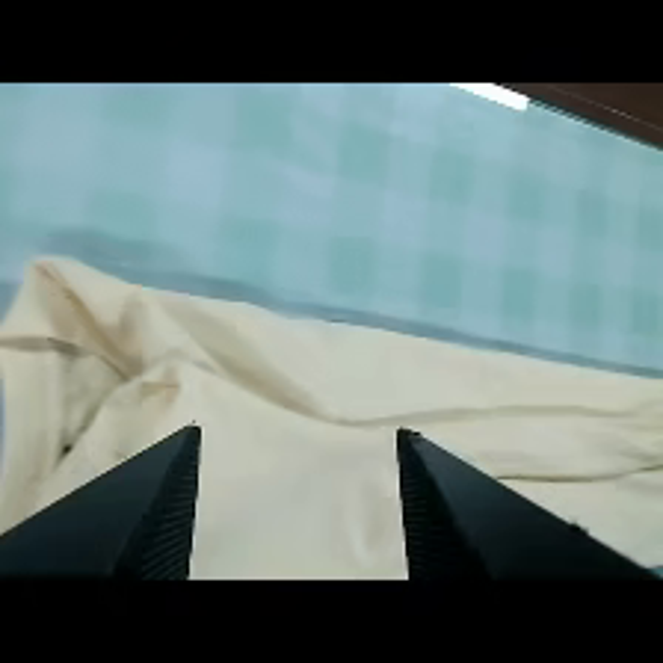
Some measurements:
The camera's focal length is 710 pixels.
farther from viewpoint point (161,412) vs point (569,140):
point (569,140)
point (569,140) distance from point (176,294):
35.3 centimeters
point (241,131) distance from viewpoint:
43.2 centimeters
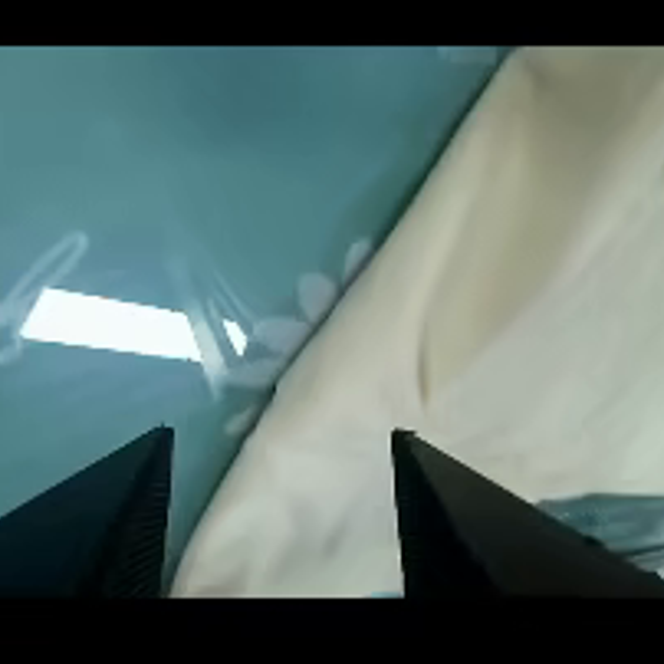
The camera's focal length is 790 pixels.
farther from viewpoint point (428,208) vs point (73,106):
point (428,208)
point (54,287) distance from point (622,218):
22.5 centimeters
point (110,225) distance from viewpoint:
20.5 centimeters
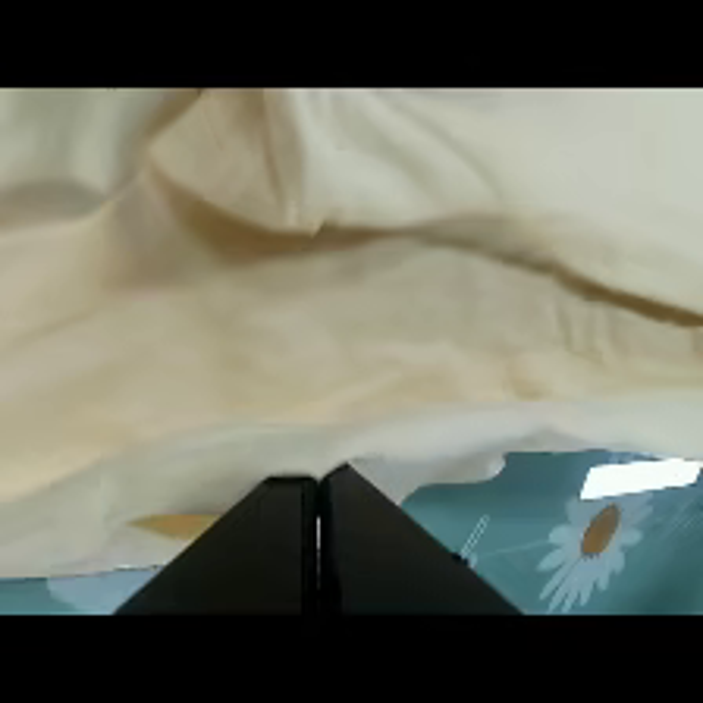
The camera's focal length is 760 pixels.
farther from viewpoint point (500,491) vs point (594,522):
point (594,522)
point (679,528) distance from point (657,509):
4.1 centimeters
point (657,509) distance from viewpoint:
51.8 centimeters
